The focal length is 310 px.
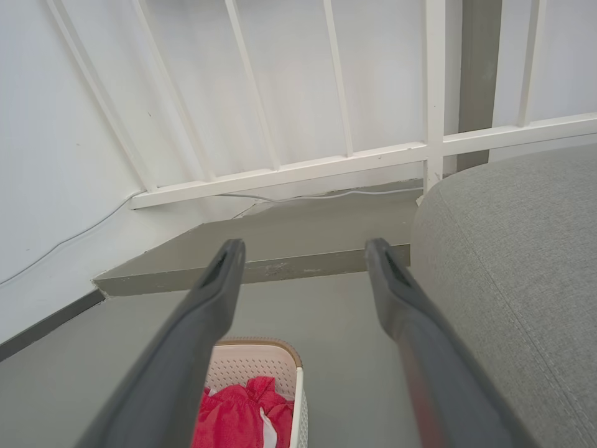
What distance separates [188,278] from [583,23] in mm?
1105

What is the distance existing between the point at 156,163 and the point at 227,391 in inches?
25.96

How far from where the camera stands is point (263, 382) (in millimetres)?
516

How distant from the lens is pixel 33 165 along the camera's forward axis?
0.714 metres

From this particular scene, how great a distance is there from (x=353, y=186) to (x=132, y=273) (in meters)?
0.728

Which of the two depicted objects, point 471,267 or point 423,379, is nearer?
point 423,379

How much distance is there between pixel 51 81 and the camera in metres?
0.685

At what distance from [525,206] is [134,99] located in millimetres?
889

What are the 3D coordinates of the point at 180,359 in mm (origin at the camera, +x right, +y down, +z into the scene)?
(-26, 29, 66)

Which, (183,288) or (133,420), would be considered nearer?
(133,420)

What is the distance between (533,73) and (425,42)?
0.237m

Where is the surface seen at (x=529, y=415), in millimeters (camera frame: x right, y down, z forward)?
(161, 133, 205)

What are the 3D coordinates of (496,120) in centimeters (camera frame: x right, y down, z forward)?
(55.2, -28.8, 82.9)

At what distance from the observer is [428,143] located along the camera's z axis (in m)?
0.707

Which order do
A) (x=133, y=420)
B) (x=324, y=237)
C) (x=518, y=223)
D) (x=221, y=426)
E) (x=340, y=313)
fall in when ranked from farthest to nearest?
(x=324, y=237) > (x=340, y=313) > (x=221, y=426) > (x=518, y=223) > (x=133, y=420)

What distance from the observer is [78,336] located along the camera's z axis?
809 millimetres

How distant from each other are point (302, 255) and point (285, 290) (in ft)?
0.326

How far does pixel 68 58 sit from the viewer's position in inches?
27.17

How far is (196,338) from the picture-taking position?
2.83 inches

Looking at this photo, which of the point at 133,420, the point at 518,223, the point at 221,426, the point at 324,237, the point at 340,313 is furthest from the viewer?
the point at 324,237

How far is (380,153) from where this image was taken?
0.733m

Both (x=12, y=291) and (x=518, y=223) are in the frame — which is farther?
(x=12, y=291)

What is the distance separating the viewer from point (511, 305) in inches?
10.17
